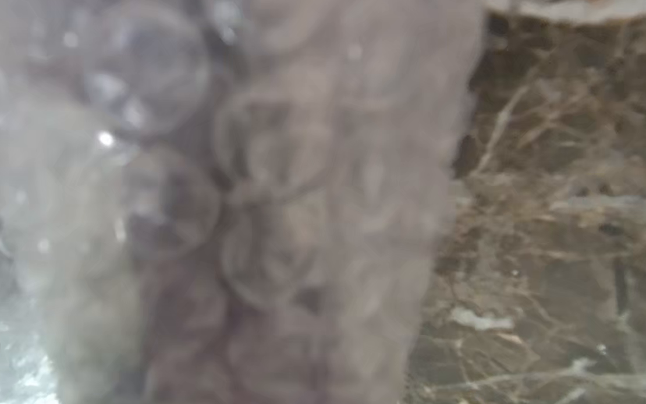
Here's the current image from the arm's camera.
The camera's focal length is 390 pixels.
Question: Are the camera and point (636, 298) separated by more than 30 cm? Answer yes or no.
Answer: no

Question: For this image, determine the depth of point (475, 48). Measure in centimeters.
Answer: About 8.7 cm.

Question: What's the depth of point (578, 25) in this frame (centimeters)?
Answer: It's 8.8 cm away.

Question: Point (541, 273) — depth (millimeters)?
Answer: About 113 mm.

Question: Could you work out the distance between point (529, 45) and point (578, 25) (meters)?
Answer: approx 0.009 m

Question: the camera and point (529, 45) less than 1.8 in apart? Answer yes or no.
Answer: no

